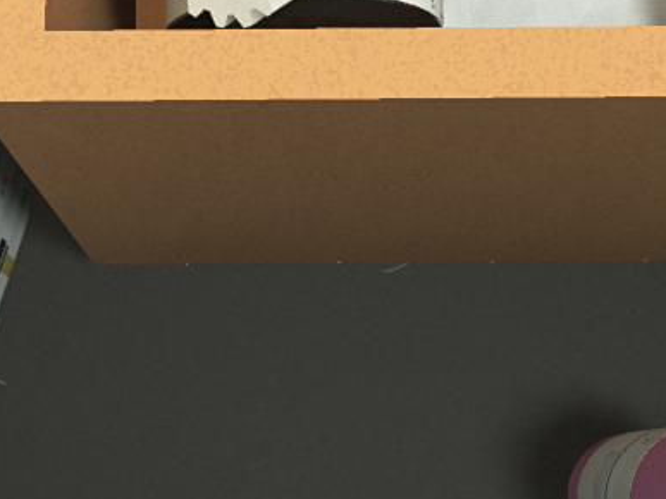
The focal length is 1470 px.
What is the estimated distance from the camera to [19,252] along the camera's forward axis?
0.497 metres

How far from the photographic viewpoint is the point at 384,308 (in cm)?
50.0

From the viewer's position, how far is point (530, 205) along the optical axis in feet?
1.313

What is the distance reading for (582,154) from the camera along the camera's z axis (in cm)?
33.7

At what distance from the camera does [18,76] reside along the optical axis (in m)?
0.281

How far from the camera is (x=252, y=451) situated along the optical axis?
0.490 m

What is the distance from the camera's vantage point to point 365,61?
0.936ft

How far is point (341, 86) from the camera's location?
28.4cm
